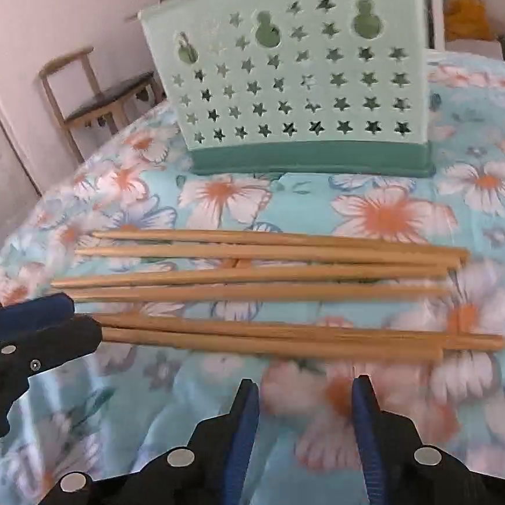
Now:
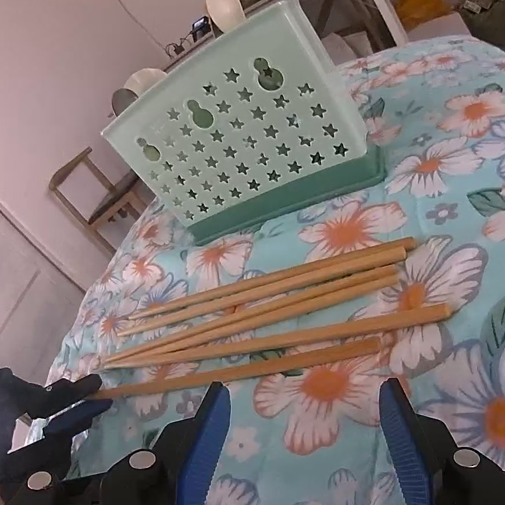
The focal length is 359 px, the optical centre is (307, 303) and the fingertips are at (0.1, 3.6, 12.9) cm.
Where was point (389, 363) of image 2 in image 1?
[431, 385]
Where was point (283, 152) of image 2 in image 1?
[340, 107]
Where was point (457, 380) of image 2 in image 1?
out of view
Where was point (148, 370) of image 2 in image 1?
[109, 308]
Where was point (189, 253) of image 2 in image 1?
[188, 181]
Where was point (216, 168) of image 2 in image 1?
[255, 96]
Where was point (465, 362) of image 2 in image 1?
out of view
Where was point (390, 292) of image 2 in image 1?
[439, 303]
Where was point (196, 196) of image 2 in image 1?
[217, 120]
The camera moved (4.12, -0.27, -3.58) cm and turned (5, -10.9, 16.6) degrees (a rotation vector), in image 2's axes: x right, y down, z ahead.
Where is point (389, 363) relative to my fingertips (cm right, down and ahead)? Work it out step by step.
In image 1: (431, 385)
Lens distortion: small
Corrected for the turn = (431, 385) rotated by (-5, 10.9, -16.6) degrees = (543, 374)
Disparity in x = 543 - 389 = 154 px
Pixels from centre = 543 - 307 = 236 px
Depth = (focal length * move right - pixels from centre * move ahead) / disparity = (359 * 4.12 - 236 * (-3.58)) / 154 = (1479.08 - (-844.88)) / 154 = 2323.96 / 154 = 15.1 cm
Right of the camera ≈ 3.6 cm
Down from the camera ≈ 2.6 cm
From the fingertips = (right, down, depth) - fingertips = (3.6, 2.6, 15.1) - (0.1, 3.6, 12.9) = (3.5, -1.0, 2.2) cm
Between the fingers? no
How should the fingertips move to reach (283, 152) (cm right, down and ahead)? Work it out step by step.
In image 1: (340, 107)
Lens distortion: noticeable, but triangulation still works here
Corrected for the turn = (340, 107) rotated by (-5, 10.9, -16.6) degrees = (354, 131)
Disparity in x = 354 - 283 = 71 px
Pixels from centre = 354 - 307 = 47 px
Depth = (focal length * move right - pixels from centre * move ahead) / disparity = (359 * 4.12 - 47 * (-3.58)) / 71 = (1479.08 - (-168.26)) / 71 = 1647.34 / 71 = 23.2 cm
Right of the camera ≈ -1.6 cm
Down from the camera ≈ -10.4 cm
From the fingertips = (right, down, depth) - fingertips = (-1.6, -10.4, 23.2) - (0.1, 3.6, 12.9) = (-1.7, -14.0, 10.3) cm
Between the fingers? no
